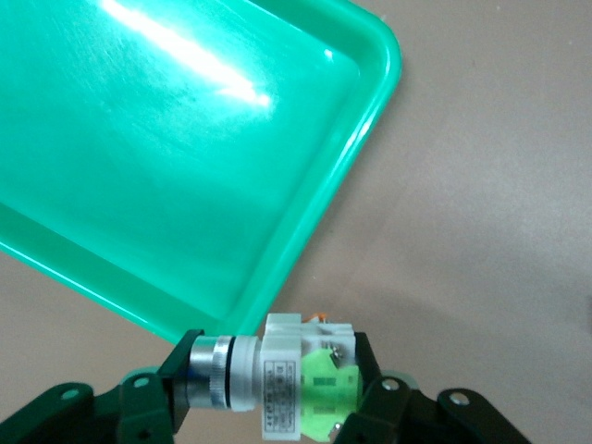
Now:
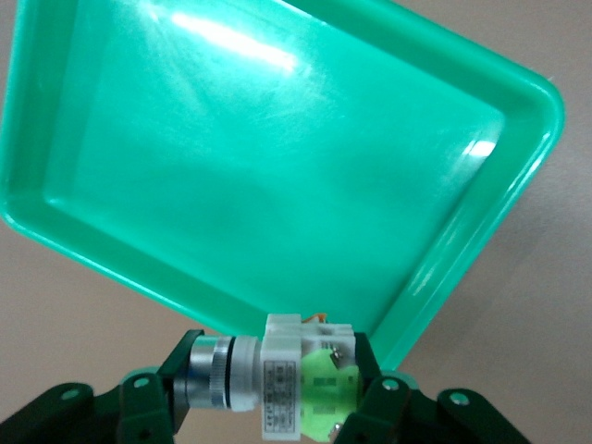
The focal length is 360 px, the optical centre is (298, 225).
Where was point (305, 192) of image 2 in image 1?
[167, 138]
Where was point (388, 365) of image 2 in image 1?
[247, 325]
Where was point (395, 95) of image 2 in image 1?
[252, 39]
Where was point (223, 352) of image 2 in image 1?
moved
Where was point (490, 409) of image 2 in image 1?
on the gripper
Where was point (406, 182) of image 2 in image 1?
[266, 130]
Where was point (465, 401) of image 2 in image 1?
on the gripper
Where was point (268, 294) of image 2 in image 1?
[133, 250]
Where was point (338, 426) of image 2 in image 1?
moved
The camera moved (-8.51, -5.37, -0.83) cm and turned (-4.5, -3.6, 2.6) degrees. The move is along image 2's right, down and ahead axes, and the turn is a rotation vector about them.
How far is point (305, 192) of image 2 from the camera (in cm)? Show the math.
Match in image 1: (167, 138)
Lens distortion: small
Without the rotation = (167, 138) rotated by (4.5, 3.6, -2.6) degrees = (185, 115)
Shift in x = 185 - 305 = -120 px
Pixels from centre = 185 - 298 = -113 px
Depth = (focal length * move right - pixels from centre * move ahead) / shift = (360 * (-8.51) - (-113) * (-0.83)) / (-120) = (-3063.6 - 93.79) / (-120) = -3157.39 / (-120) = 26.3 cm
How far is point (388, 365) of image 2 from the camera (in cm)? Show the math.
Match in image 1: (247, 325)
Lens distortion: small
Without the rotation = (247, 325) rotated by (4.5, 3.6, -2.6) degrees = (274, 296)
Shift in x = 274 - 388 = -114 px
Pixels from centre = 274 - 298 = -24 px
Depth = (focal length * move right - pixels from centre * move ahead) / shift = (360 * (-8.51) - (-24) * (-0.83)) / (-114) = (-3063.6 - 19.92) / (-114) = -3083.52 / (-114) = 27.0 cm
